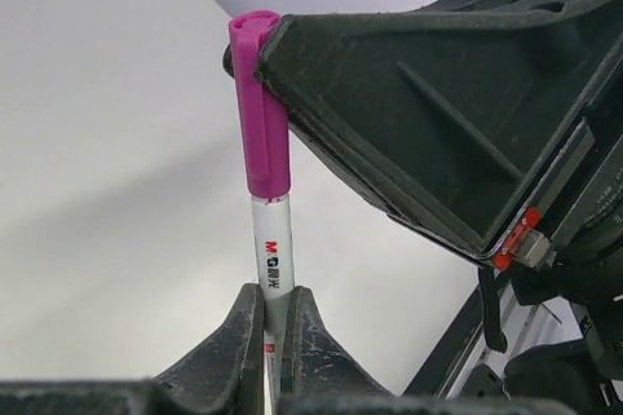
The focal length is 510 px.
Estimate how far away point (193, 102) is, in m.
0.553
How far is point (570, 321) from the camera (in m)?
0.688
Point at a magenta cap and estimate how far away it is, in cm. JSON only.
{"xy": [263, 117], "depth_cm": 11.5}
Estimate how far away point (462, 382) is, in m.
0.504
